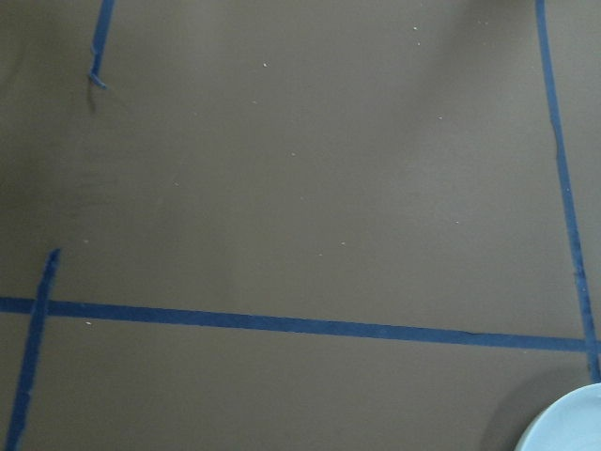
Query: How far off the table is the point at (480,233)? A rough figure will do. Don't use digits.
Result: zero inches
